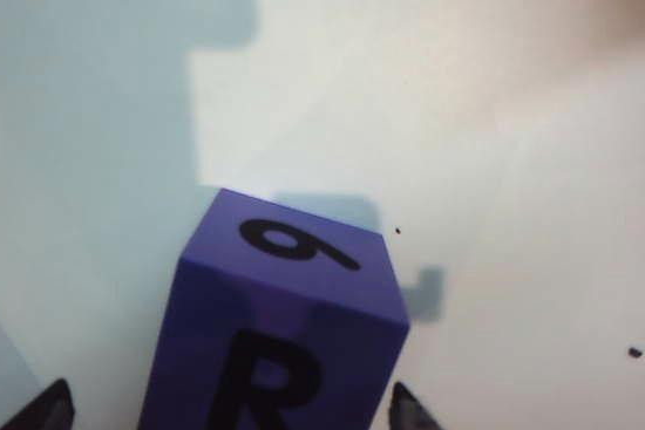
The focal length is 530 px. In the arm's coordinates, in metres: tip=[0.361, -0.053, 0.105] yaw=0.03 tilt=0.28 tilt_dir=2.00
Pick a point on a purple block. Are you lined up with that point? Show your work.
Purple block: at (284, 330)
Spot straight below the gripper: (247, 342)
Gap right in the image ≈ 0.008 m
Gap up in the image ≈ 0.004 m
Image right, in the arm's axes = (cos(yaw), sin(yaw)) = (cos(0.03), sin(0.03)) = (1.000, 0.030)
Image up, in the arm's axes = (-sin(yaw), cos(yaw)) = (-0.030, 1.000)
Move = gap right × image right + gap up × image up = 0.008 × (1.000, 0.030) + 0.004 × (-0.030, 1.000) = (0.008, 0.004) m
New position = tip + move = (0.361, -0.053) + (0.008, 0.004) = (0.369, -0.049) m
Distance to move = √(0.008² + 0.004²) = 0.009 m
Lined up (within 0.02 m)? 0.009 < 0.02, so yes
